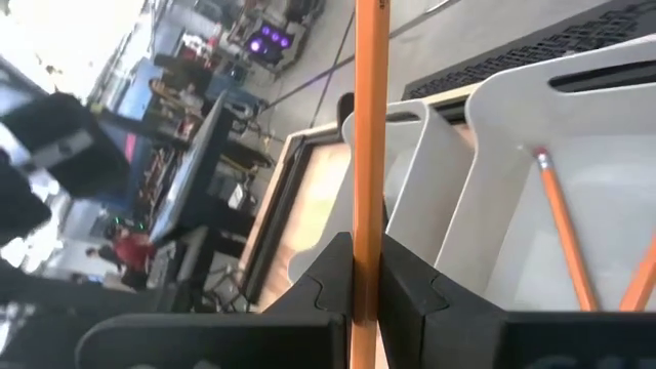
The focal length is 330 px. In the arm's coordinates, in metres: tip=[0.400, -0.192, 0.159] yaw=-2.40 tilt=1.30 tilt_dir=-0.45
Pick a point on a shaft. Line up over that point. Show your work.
Shaft: pixel (370, 205)
Where the gripper would land: (593, 345)
Offset right in the image ≈ 0.022 m, ignoring height (the point only appears left of the landing spot because of the viewpoint)
Offset up in the image ≈ -0.007 m, ignoring height (the point only appears above the landing spot because of the viewpoint)
Image right, in the arm's axes = (cos(yaw), sin(yaw)) = (cos(-2.40), sin(-2.40)) = (-0.737, -0.675)
Image up, in the arm's axes = (-sin(yaw), cos(yaw)) = (0.675, -0.737)
Move = offset right × image right + offset up × image up = 0.022 × (-0.737, -0.675) + (-0.007) × (0.675, -0.737) = (-0.021, -0.010) m
Target = tip + move = (0.400, -0.192) + (-0.021, -0.010) = (0.379, -0.202) m
Length of the move = √((-0.021)² + (-0.010)²) = 0.023 m
Lined up before the move (within 0.02 m)? 0.023 ≥ 0.02, so no
